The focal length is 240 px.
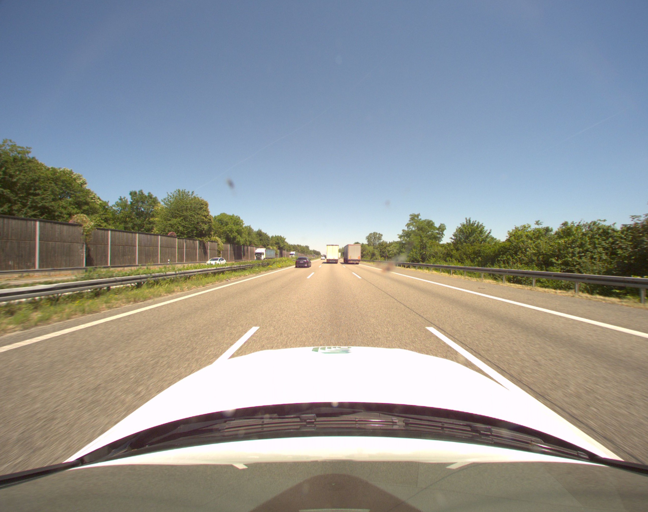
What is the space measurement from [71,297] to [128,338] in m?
5.18

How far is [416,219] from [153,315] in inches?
1773

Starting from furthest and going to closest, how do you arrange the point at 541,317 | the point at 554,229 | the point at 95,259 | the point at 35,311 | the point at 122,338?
the point at 95,259 > the point at 554,229 > the point at 35,311 > the point at 541,317 > the point at 122,338

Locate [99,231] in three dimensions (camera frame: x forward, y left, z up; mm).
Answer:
(30303, 28650, 2901)

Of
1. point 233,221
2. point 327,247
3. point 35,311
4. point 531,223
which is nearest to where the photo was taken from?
point 35,311

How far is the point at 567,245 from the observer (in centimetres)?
1503

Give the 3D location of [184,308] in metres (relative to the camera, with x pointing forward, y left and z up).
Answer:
(7.30, 4.34, -1.61)

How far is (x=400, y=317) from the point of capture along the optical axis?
589cm

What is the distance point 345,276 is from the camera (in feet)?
59.6

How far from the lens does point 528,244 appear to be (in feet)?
56.2

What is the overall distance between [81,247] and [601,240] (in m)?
44.1

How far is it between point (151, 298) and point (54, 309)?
274 cm

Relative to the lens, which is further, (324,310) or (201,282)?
(201,282)

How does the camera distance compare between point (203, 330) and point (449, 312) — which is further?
point (449, 312)

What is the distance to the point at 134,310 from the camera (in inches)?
280

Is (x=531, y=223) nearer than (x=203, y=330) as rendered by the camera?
No

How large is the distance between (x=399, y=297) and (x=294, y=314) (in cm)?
427

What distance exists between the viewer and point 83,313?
6.65m

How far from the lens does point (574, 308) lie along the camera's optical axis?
6.90m

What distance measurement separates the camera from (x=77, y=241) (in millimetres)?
26447

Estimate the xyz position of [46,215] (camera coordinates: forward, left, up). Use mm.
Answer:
(26480, 30842, 4241)

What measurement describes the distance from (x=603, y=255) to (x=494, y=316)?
11.8 metres

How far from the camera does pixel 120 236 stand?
32968 mm
